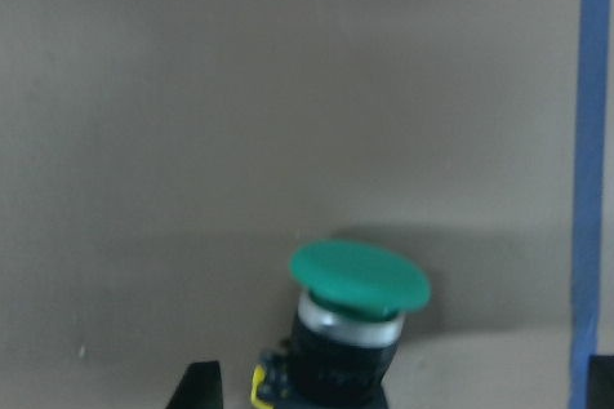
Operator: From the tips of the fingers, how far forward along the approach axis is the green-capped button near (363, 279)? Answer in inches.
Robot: 0.8 inches.
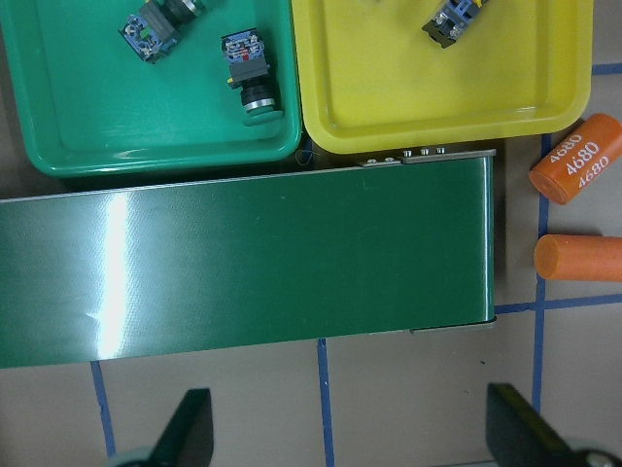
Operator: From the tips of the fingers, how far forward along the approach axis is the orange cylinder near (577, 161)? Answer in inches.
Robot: 10.4 inches.
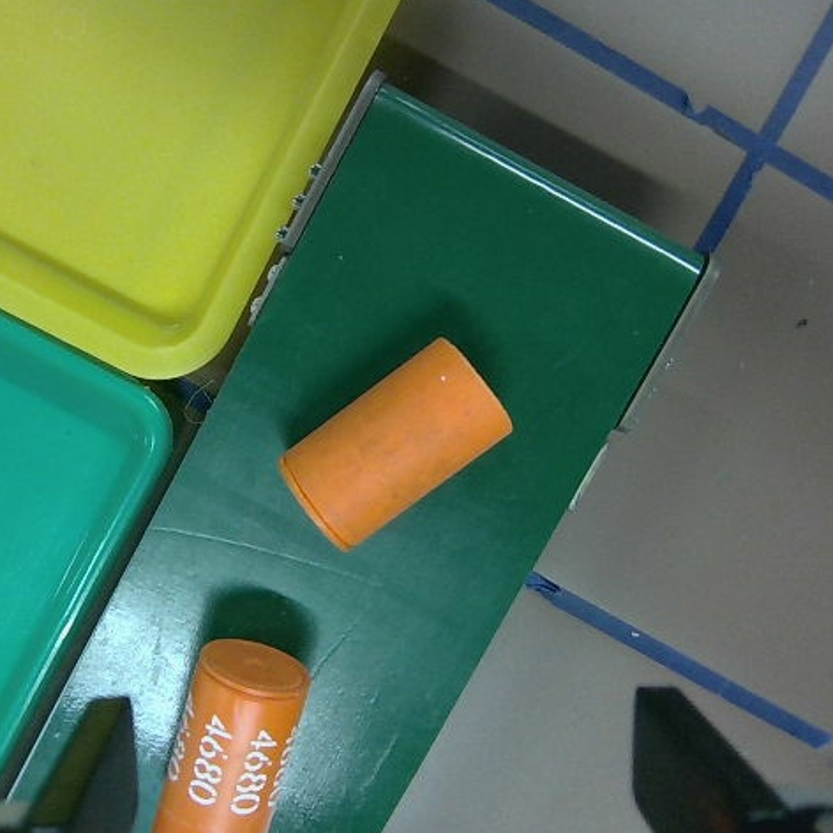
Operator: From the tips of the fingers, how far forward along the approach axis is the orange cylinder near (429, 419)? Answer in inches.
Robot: 6.0 inches.
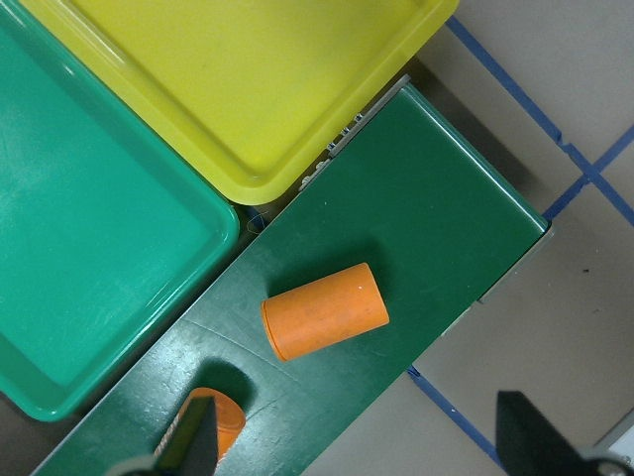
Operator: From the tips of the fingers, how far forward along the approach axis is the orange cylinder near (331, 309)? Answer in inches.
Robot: 6.0 inches.
